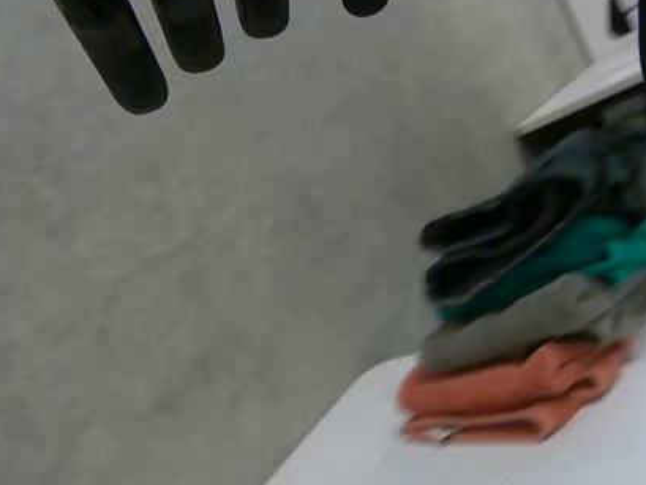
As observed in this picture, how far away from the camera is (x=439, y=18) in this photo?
1.54 m

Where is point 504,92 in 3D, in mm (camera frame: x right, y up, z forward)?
(515, 425, 1712)

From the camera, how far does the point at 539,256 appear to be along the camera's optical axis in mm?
556

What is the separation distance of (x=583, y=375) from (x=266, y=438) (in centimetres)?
41.4

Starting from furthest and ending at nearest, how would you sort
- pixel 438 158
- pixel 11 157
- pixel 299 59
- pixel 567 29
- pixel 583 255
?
pixel 567 29, pixel 438 158, pixel 299 59, pixel 11 157, pixel 583 255

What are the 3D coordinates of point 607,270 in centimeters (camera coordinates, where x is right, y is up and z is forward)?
(25.3, -2.5, 53.1)

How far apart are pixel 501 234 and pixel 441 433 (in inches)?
8.24

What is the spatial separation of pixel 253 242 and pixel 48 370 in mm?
325

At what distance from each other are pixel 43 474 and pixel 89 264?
0.21 m

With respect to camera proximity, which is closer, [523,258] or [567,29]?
[523,258]

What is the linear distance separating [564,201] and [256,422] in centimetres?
46.8

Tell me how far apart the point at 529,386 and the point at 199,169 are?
1.689ft

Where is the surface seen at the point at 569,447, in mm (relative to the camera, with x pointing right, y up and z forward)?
(207, -173, 504)

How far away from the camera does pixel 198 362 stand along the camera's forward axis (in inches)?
29.63

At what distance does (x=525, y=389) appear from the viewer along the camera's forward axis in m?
0.54

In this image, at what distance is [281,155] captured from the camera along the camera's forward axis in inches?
38.08

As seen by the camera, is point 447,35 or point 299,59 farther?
point 447,35

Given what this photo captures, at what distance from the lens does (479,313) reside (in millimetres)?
614

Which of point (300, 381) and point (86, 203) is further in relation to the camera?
point (300, 381)

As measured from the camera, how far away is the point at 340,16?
3.957 feet

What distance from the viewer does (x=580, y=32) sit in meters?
2.36

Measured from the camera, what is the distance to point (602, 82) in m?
1.67

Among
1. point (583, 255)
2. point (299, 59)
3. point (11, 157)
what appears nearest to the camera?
point (583, 255)
